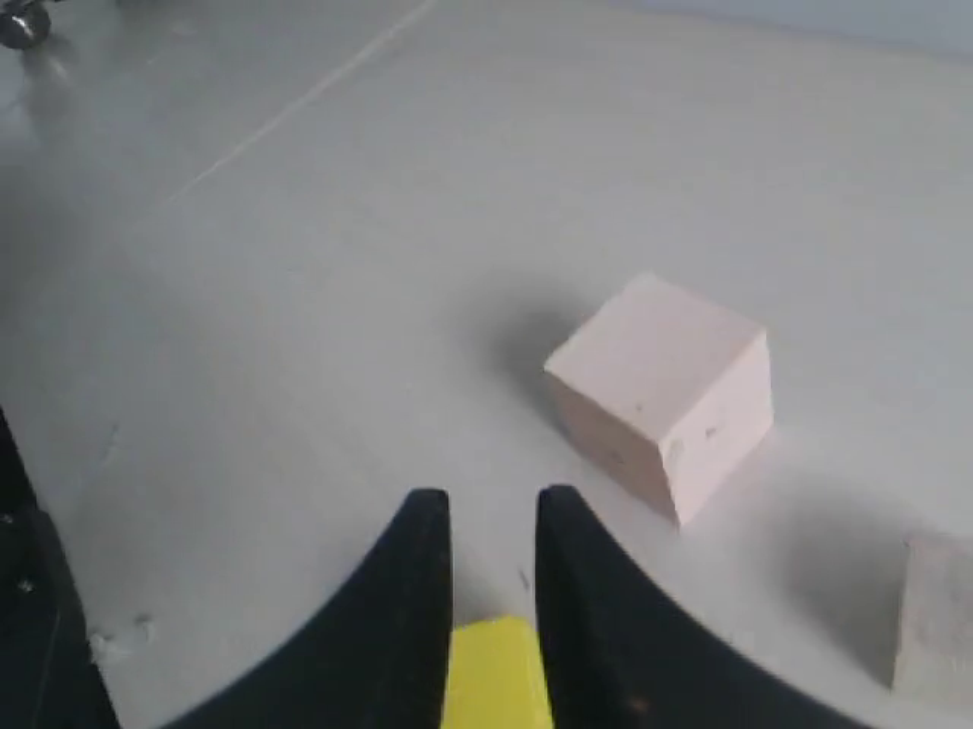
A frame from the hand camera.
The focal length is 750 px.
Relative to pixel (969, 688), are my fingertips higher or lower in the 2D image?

Higher

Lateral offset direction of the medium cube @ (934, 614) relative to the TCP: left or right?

Right

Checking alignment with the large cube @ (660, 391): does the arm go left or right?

Right

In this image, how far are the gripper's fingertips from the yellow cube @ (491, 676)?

About 23.4 cm

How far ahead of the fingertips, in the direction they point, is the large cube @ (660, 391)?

About 23.1 cm

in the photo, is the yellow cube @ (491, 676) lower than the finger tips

Yes

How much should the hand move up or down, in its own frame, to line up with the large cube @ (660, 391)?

Down: 7.9 cm

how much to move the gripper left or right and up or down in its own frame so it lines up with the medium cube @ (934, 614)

Right: 17.7 cm, down: 13.3 cm

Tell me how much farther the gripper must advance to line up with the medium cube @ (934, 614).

About 13.7 cm

